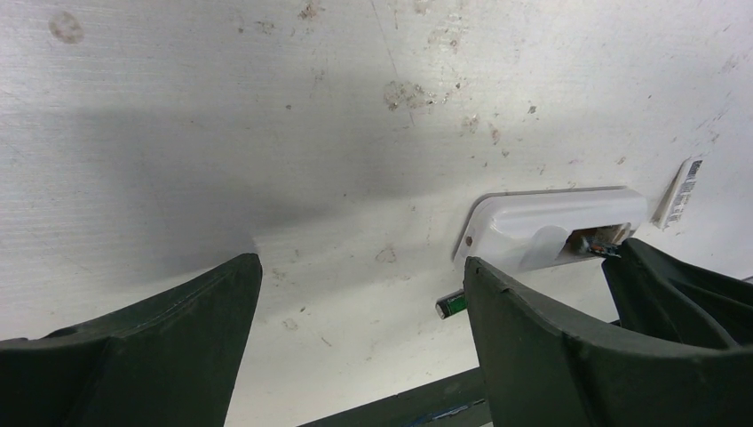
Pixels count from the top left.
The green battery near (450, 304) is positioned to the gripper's right.
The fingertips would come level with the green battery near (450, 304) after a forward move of 1 in.
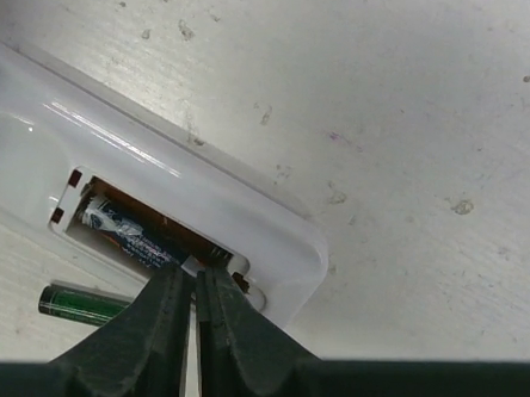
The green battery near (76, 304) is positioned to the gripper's left.
